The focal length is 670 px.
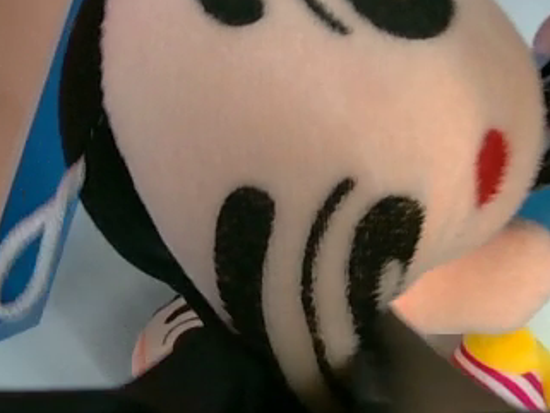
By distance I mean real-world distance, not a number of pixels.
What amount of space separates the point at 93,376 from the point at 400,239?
40.5cm

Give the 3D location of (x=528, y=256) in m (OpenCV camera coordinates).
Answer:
(0.060, 0.012, 0.155)

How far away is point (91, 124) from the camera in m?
0.104

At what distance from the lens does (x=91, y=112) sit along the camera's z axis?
0.338 feet

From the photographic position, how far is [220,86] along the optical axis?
3.57 inches

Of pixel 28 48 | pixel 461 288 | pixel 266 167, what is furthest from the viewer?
pixel 28 48

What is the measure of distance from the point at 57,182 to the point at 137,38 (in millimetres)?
379

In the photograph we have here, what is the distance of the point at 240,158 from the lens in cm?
9.0

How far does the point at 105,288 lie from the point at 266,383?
0.383m

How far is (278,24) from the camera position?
0.299ft

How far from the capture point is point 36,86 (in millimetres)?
324

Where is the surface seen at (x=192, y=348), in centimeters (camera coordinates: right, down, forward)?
(-1.1, 2.0, 9.4)

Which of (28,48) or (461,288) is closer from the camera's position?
(461,288)

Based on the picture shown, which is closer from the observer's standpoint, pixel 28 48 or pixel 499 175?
pixel 499 175

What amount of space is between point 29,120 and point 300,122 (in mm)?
268

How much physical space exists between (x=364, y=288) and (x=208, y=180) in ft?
0.087

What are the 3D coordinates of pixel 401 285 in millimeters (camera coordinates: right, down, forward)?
(19, 12, 100)

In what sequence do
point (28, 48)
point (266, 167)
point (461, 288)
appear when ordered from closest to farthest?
1. point (266, 167)
2. point (461, 288)
3. point (28, 48)

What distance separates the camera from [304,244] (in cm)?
8.9

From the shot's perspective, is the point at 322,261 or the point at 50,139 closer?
the point at 322,261

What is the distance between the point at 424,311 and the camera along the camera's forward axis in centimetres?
15.8

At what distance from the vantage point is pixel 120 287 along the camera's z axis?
1.512 ft
